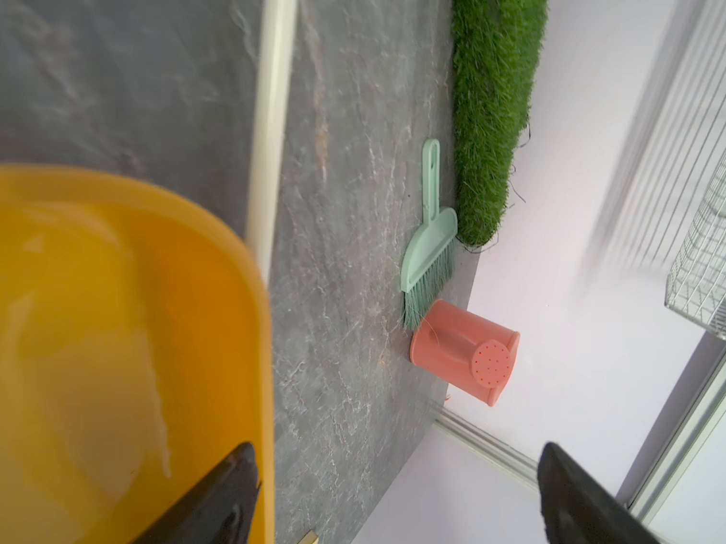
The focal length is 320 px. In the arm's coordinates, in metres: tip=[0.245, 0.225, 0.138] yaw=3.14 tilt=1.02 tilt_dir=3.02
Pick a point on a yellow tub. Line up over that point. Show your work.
Yellow tub: pixel (101, 386)
Where the gripper would land: (170, 311)
Gap right in the image ~ -0.034 m
Gap up in the image ~ -0.013 m
Image right, in the arm's axes = (cos(yaw), sin(yaw)) = (cos(3.14), sin(3.14)) = (-1.000, 0.002)
Image up, in the arm's axes = (-sin(yaw), cos(yaw)) = (-0.002, -1.000)
Move = gap right * image right + gap up * image up = -0.034 * (-1.000, 0.002) + (-0.013) * (-0.002, -1.000) = (0.034, 0.013) m
New position = tip + move = (0.245, 0.225) + (0.034, 0.013) = (0.279, 0.238) m
Distance to move = sqrt(0.034**2 + 0.013**2) = 0.036 m
Lined up before the move (within 0.02 m)? 0.036 >= 0.02, so no
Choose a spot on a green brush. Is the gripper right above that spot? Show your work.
Green brush: pixel (428, 262)
Where the gripper would land: (170, 311)
Gap right in the image ~ 0.248 m
Gap up in the image ~ -0.089 m (measured in the arm's xy plane; from this camera angle, the point appears above the landing spot)
Image right, in the arm's axes = (cos(yaw), sin(yaw)) = (cos(3.14), sin(3.14)) = (-1.000, 0.002)
Image up, in the arm's axes = (-sin(yaw), cos(yaw)) = (-0.002, -1.000)
Move = gap right * image right + gap up * image up = 0.248 * (-1.000, 0.002) + (-0.089) * (-0.002, -1.000) = (-0.248, 0.089) m
New position = tip + move = (0.245, 0.225) + (-0.248, 0.089) = (-0.003, 0.314) m
Distance to move = sqrt((-0.248)**2 + 0.089**2) = 0.263 m
Lined up (within 0.02 m)? 0.263 >= 0.02, so no
